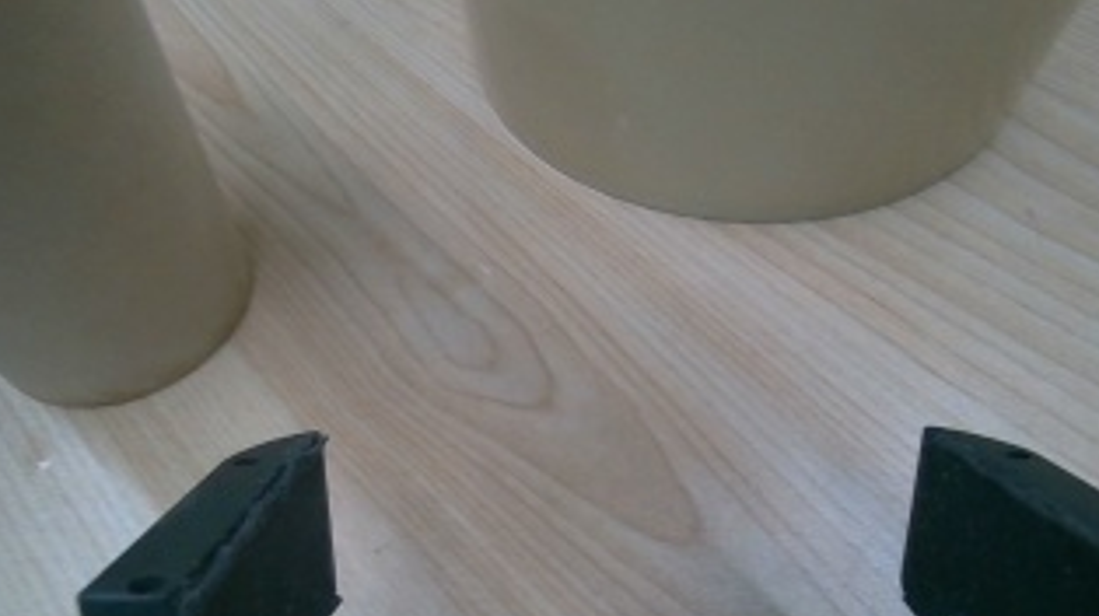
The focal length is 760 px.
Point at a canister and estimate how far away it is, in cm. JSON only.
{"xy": [764, 96], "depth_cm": 13.5}
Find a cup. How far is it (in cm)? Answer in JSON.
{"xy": [19, 190], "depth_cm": 10.3}
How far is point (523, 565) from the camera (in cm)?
12.6
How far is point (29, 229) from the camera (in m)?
0.108
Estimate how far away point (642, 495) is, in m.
0.131
